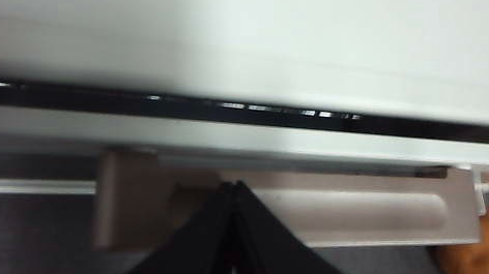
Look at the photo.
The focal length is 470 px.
What side-to-side motion aligns the claw with the door handle near (307, 211), in cm? Use a full sentence.
=> The sideways correction needed to align the end effector with the door handle near (307, 211) is 2.3 centimeters to the right.
Tell me the along-axis distance from the gripper's tips to the door handle near (307, 211). [cm] Use a full sentence.
=> In the pointing direction, the distance still to close between the jaws and the door handle near (307, 211) is 2.0 centimeters.
